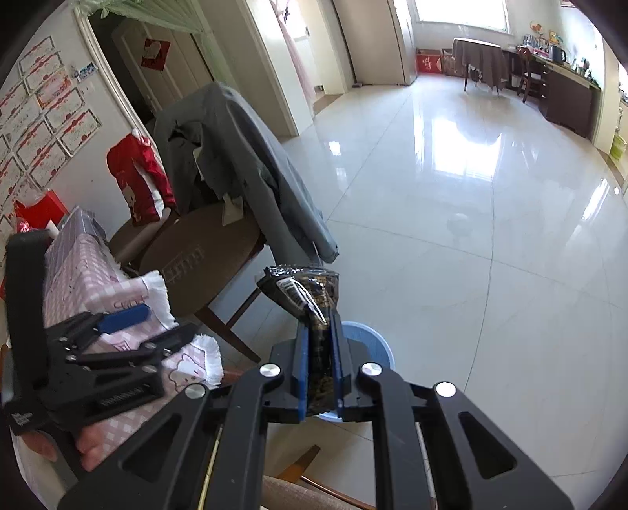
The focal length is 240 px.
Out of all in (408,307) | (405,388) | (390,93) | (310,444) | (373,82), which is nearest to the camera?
(405,388)

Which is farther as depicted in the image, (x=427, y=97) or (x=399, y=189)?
(x=427, y=97)

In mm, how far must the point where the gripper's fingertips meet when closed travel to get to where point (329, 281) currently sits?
28

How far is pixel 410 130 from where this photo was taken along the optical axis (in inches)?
60.23

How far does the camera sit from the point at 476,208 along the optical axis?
97.2 centimetres

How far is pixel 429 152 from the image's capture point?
1316mm

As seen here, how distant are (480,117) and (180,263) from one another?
2447mm

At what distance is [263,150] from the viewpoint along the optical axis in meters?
0.462

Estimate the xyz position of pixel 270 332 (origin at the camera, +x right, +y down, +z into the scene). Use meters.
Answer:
(-0.175, 0.270, 0.896)

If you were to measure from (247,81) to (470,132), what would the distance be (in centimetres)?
183.0

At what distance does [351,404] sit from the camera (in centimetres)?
6.2

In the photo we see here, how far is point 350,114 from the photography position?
1.923 metres

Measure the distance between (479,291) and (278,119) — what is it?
193.3 cm

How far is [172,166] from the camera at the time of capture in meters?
0.683

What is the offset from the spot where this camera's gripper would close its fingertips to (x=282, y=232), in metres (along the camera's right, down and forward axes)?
(-0.083, -0.114, 0.470)

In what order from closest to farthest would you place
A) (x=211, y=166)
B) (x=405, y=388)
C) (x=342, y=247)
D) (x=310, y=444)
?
1. (x=405, y=388)
2. (x=211, y=166)
3. (x=310, y=444)
4. (x=342, y=247)

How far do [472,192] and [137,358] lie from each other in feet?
4.545

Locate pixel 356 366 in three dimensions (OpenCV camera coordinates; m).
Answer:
(0.015, 0.038, 0.081)

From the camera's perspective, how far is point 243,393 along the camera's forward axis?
0.061m

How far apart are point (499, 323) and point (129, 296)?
3.307ft

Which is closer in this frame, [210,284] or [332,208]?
[210,284]

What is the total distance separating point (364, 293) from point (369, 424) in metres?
0.478

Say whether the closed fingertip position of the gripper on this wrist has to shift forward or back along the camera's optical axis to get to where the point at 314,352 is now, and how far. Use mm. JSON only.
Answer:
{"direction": "back", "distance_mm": 23}

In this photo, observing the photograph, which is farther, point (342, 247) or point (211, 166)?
point (342, 247)

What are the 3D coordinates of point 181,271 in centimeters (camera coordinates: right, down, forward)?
(-37.9, 2.4, 60.8)

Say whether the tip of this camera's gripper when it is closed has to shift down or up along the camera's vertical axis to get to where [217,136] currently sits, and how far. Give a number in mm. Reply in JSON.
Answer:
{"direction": "up", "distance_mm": 324}

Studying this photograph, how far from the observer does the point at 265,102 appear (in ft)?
5.498
